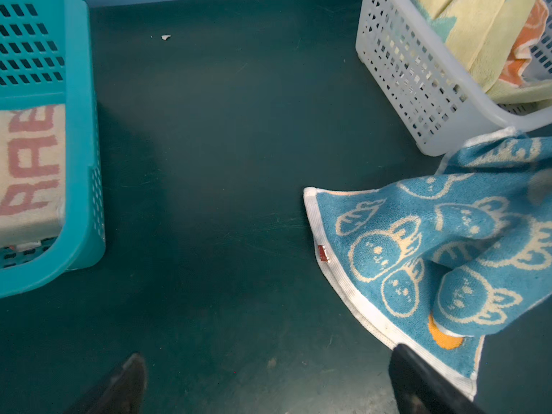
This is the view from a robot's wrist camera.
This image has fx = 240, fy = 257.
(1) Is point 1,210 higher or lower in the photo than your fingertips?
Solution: In the photo, point 1,210 appears higher than the fingertips.
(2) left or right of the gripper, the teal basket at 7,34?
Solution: For the teal basket at 7,34, it's left.
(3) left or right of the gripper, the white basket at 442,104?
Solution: For the white basket at 442,104, it's right.
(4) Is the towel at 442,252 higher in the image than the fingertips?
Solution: Yes.
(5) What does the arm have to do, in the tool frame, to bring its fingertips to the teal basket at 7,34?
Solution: Using the gripper's own axes, the move from the fingertips to the teal basket at 7,34 is 23.1 cm left, 12.7 cm up and 20.8 cm forward.
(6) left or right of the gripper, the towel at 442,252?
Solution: For the towel at 442,252, it's right.
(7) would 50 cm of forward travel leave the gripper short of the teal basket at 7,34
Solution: No.
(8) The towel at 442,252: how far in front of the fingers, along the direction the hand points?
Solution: Around 13.2 cm forward.
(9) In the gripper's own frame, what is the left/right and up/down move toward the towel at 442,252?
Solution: To line the gripper up with the towel at 442,252 in its own frame, it should move 17.5 cm right and 4.9 cm down.
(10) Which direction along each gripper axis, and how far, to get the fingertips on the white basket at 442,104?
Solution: Move 18.2 cm right, 7.1 cm up and 20.2 cm forward.
